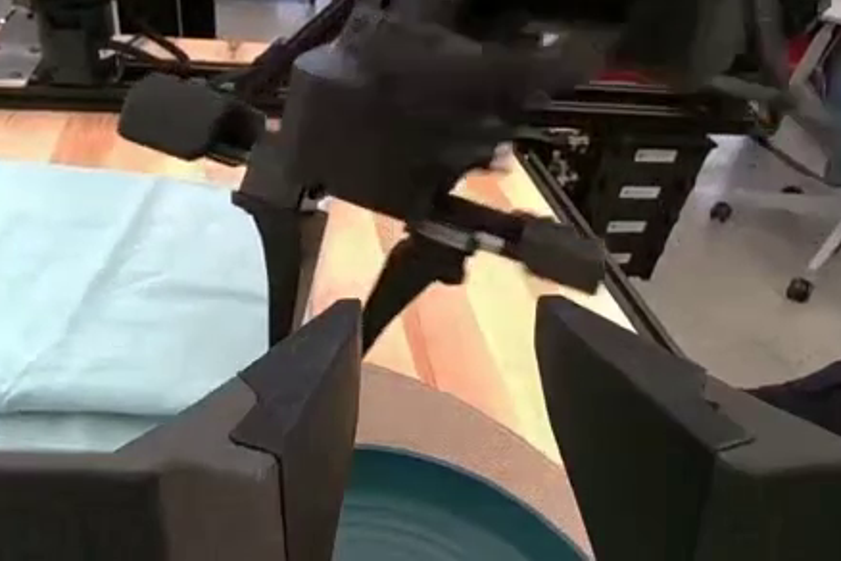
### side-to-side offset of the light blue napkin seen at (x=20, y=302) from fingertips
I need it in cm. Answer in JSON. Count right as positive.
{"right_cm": -21}

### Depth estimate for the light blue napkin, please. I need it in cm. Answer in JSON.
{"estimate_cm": 32}

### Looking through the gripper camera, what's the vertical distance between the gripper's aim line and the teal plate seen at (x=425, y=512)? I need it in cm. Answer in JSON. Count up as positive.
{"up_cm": -13}

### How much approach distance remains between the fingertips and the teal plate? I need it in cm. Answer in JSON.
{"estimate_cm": 9}

